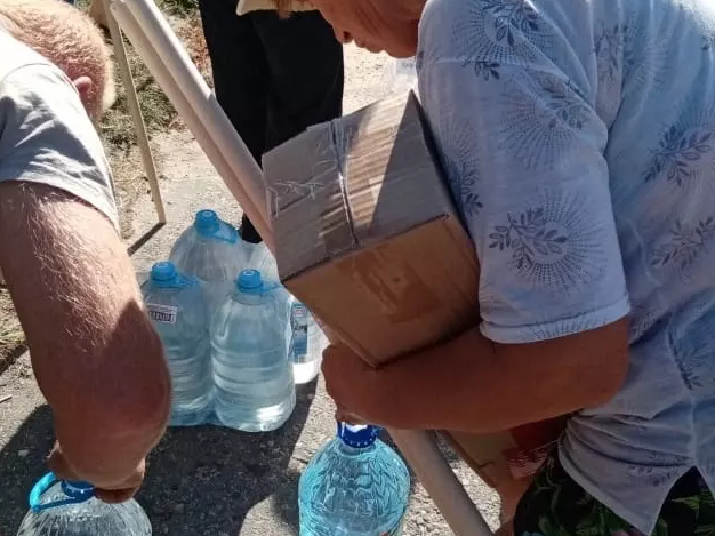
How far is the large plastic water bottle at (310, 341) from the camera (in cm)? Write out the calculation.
Opposite edges: (296, 299), (299, 386)
Actual size ≈ 28.1 cm
Size in the image = √((299 − 296)² + (386 − 299)²) = 87 px
Focal length ≈ 950 px
Distance = focal length × actual size / size in the image = 950 × 28.1 / 87 = 306.8 cm
